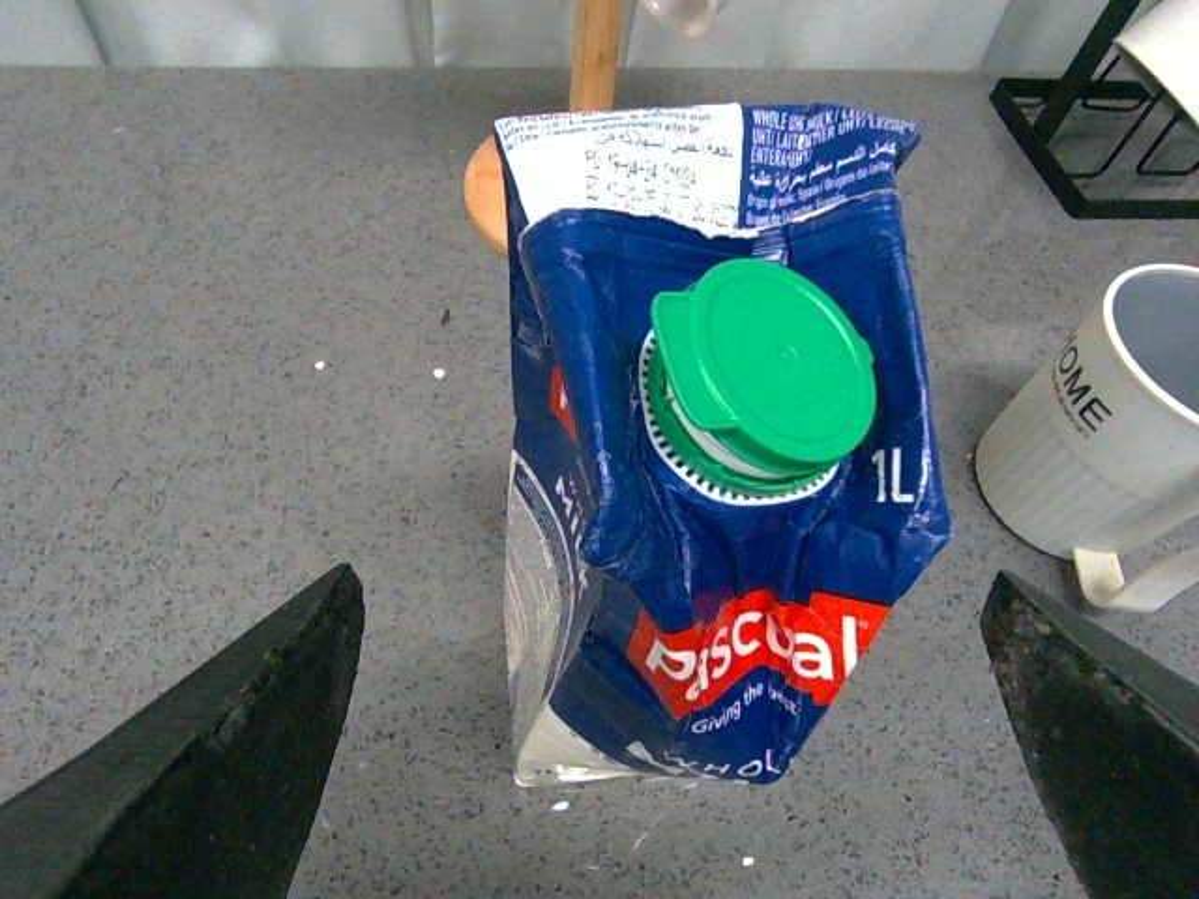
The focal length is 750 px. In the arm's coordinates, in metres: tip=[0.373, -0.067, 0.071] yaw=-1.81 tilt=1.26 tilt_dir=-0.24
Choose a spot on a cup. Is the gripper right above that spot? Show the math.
Cup: pixel (1089, 463)
Going straight down, the gripper lands at: (674, 596)
Gap right in the picture ~ 0.172 m
Gap up in the picture ~ 0.127 m
Picture right, in the arm's axes = (cos(yaw), sin(yaw)) = (cos(-1.81), sin(-1.81)) = (-0.237, -0.972)
Picture up, in the arm's axes = (-sin(yaw), cos(yaw)) = (0.972, -0.237)
Move = gap right * picture right + gap up * picture up = 0.172 * (-0.237, -0.972) + 0.127 * (0.972, -0.237) = (0.083, -0.197) m
Target = tip + move = (0.373, -0.067) + (0.083, -0.197) = (0.456, -0.264) m
Distance to move = sqrt(0.083**2 + (-0.197)**2) = 0.214 m
Lined up (within 0.02 m)? 0.214 >= 0.02, so no
